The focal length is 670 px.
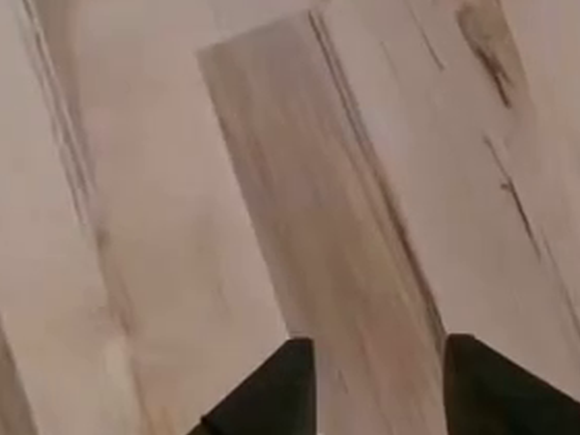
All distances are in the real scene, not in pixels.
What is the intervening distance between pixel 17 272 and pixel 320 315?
9.7 cm

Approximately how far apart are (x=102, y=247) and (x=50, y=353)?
0.038 meters

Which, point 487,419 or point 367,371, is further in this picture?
point 367,371

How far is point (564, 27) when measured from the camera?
18.7 cm

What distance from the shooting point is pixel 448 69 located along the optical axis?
19.2cm

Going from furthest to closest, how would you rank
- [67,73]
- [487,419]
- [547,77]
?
[67,73]
[547,77]
[487,419]

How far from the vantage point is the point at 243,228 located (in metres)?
0.203

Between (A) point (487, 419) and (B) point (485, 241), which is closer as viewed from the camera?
(A) point (487, 419)

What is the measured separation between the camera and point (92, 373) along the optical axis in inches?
8.29

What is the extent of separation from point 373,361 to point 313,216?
0.046 metres

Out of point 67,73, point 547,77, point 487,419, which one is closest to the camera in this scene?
point 487,419

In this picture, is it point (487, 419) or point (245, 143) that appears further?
point (245, 143)

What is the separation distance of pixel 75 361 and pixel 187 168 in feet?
0.230

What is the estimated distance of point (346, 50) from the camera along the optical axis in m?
0.197

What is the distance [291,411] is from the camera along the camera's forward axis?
0.076 meters

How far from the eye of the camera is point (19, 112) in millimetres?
215

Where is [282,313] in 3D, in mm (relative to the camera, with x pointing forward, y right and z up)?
(200, -2, -29)

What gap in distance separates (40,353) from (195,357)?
0.167 ft

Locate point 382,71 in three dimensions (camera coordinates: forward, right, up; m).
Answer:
(0.196, 0.027, 0.042)

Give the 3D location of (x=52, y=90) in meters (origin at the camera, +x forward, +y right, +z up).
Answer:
(0.213, -0.073, 0.039)

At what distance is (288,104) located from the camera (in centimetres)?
20.0

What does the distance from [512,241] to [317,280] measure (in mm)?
57

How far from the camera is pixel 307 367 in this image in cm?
9.1
